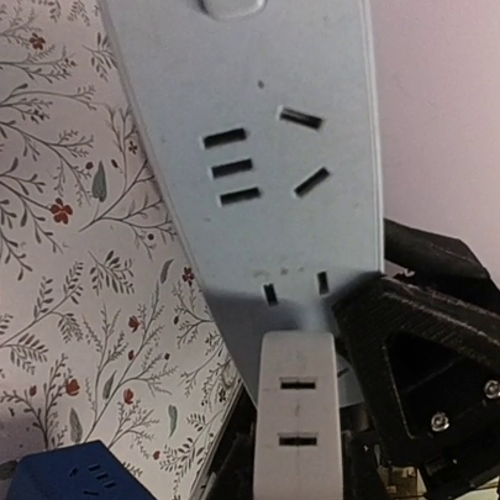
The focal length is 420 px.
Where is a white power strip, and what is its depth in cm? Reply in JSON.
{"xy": [245, 46], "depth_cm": 6.2}
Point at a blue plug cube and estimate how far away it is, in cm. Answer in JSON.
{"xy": [72, 494], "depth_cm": 14.9}
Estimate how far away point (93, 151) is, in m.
0.292
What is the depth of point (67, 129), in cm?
26.6
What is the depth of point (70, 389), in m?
0.231
